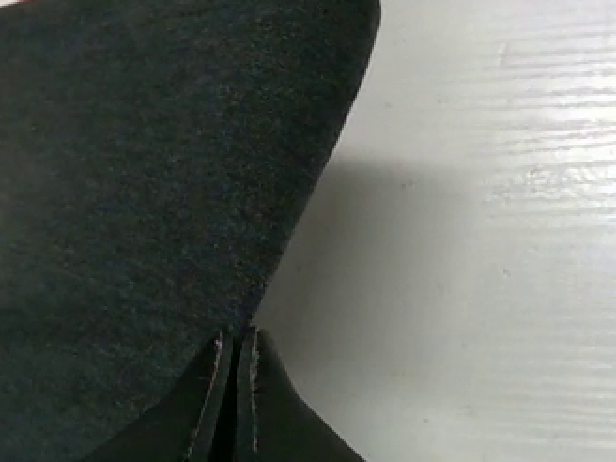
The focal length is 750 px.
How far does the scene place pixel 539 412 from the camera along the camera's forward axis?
0.724ft

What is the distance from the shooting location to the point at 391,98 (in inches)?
10.00

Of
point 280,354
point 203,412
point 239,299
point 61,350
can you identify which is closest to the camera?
point 203,412

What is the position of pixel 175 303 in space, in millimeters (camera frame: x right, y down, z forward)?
(-37, 20, 205)

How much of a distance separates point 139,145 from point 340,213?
0.238ft

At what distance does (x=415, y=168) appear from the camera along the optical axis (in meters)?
0.247

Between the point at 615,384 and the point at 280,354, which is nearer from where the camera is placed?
the point at 615,384

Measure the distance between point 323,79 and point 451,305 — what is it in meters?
0.087

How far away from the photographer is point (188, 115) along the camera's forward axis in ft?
0.696

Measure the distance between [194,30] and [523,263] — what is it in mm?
120

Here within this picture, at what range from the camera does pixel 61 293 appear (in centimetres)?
22.7

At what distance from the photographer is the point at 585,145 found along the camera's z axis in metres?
0.228

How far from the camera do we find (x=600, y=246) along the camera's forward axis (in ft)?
0.727

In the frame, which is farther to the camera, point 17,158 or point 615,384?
point 17,158

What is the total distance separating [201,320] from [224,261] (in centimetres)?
1.7

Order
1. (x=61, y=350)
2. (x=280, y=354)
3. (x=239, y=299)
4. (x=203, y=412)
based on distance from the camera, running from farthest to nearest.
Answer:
(x=280, y=354) > (x=61, y=350) > (x=239, y=299) > (x=203, y=412)

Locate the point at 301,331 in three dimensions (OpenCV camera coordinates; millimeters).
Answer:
(-3, 34, 253)

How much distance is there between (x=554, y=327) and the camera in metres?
0.223

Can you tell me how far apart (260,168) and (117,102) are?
0.063m

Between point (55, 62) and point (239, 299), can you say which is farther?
point (55, 62)

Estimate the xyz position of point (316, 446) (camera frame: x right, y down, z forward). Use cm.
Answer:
(0.1, 2.5, 8.7)

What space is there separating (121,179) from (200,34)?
49mm

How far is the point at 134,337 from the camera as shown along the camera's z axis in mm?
210
